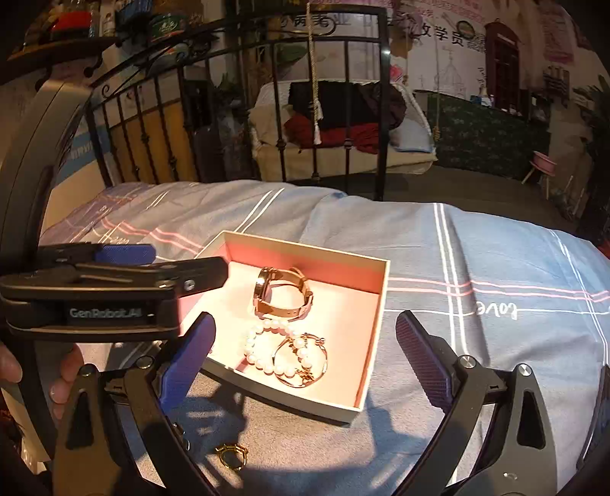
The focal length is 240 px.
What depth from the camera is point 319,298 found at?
24.9 cm

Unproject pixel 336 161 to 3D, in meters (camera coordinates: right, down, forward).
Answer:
(0.174, -0.453, 1.181)

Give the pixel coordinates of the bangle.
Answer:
(301,363)

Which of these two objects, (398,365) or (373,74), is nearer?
(398,365)

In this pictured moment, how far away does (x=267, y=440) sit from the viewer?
0.131 metres

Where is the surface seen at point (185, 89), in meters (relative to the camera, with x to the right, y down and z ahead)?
(-0.425, -0.565, 0.624)

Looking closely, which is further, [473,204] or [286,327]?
[473,204]

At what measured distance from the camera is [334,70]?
71.45 inches

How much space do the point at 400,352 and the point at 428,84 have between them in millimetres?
2648

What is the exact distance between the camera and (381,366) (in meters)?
0.179

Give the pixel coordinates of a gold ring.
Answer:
[231, 454]

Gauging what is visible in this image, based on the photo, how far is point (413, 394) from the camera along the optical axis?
14.8 cm

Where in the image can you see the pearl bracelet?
(263, 351)

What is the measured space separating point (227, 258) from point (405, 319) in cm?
24.5

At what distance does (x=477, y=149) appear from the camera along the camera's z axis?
5.576ft

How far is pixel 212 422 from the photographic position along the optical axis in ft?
0.455

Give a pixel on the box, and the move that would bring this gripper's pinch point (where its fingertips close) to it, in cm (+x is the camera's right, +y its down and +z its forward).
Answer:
(305, 248), offset (0.1, -3.5, 11.7)

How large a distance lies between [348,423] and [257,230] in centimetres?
28.2

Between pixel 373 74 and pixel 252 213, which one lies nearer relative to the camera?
pixel 252 213

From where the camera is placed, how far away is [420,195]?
4.775 feet

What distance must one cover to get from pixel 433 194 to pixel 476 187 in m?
0.589

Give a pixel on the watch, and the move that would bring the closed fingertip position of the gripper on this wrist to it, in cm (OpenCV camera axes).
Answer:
(282,294), offset (-2.5, 1.6, 12.6)
